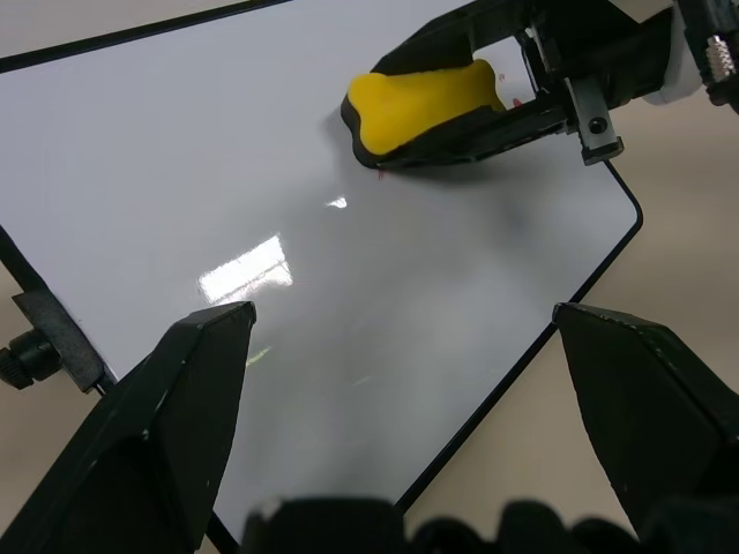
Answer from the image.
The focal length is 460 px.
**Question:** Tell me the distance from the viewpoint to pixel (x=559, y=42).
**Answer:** around 158 mm

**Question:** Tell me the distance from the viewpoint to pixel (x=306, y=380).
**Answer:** around 155 mm

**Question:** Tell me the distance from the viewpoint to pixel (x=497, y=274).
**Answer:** around 207 mm

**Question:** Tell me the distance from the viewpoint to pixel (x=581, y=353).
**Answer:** around 94 mm

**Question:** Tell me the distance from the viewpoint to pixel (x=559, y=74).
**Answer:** around 161 mm

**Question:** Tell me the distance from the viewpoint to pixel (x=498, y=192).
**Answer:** around 223 mm

